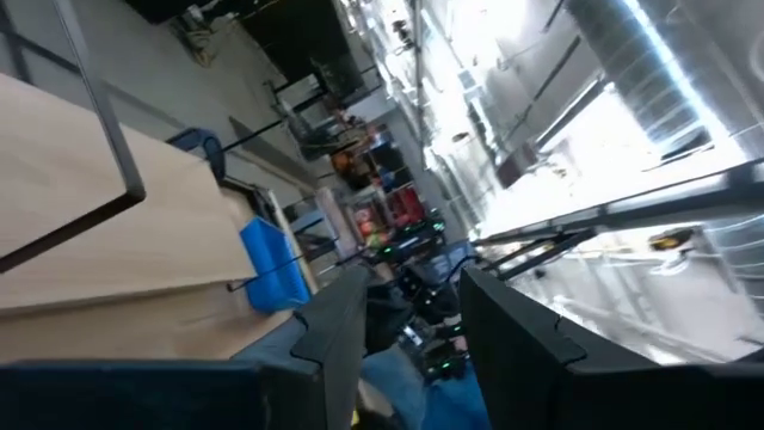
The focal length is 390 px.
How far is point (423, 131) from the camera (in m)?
4.38
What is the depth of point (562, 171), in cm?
287.2
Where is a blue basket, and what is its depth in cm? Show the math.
Position in the image: (277, 290)
Edges: (253, 220), (282, 308)
Apparent size = √((282 - 253)² + (308 - 220)²) = 93 px
Physical size ≈ 15.7 cm
Distance from the camera = focal length · physical size / apparent size = 390 · 15.7 / 93 = 65.8 cm
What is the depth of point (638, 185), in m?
2.21
